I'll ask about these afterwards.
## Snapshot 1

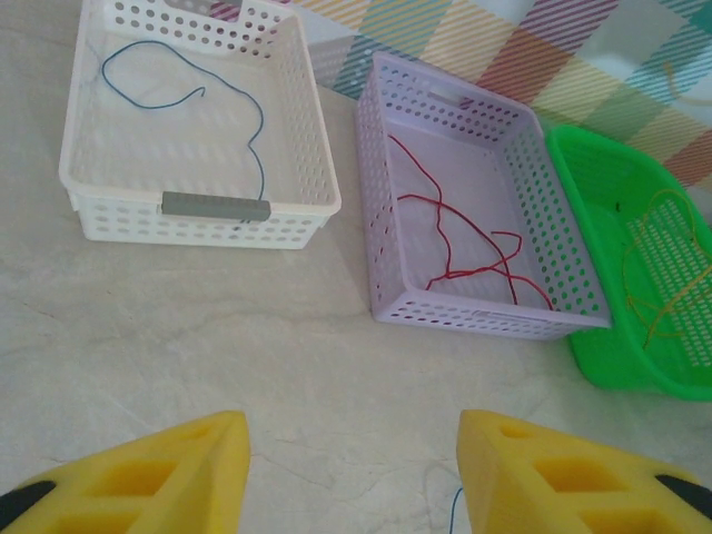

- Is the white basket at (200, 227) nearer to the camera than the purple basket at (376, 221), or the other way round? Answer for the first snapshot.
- the white basket
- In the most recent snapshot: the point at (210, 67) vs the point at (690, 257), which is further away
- the point at (690, 257)
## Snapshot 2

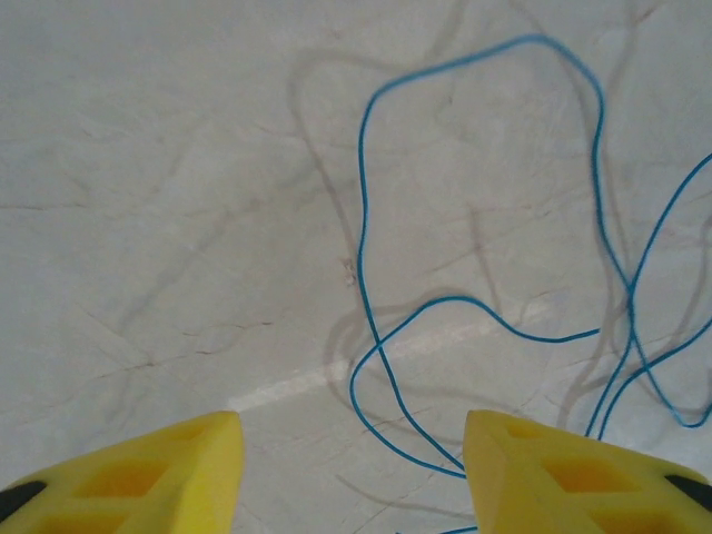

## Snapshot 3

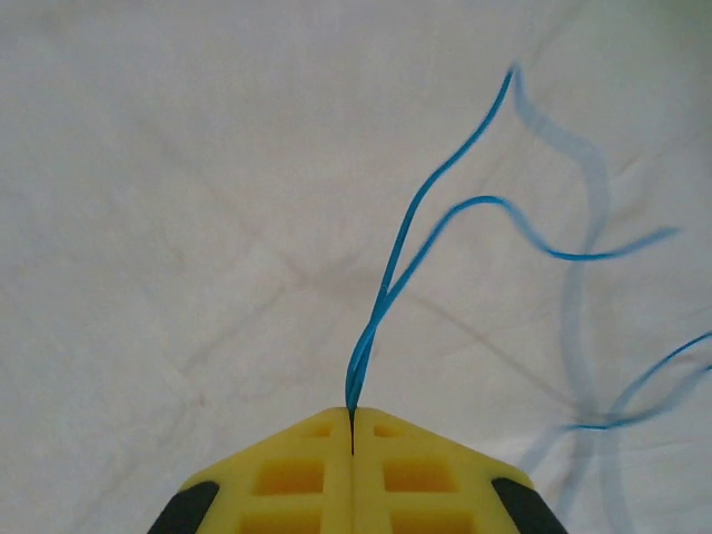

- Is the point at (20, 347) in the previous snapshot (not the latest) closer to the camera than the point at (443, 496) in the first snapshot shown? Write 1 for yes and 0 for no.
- 1
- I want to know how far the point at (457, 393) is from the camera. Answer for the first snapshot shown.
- 16.8 in
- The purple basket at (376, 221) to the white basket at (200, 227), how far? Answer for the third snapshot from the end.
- 6.8 in
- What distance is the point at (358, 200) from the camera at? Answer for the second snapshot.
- 6.9 in
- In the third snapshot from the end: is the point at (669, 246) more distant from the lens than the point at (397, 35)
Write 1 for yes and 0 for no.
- 1
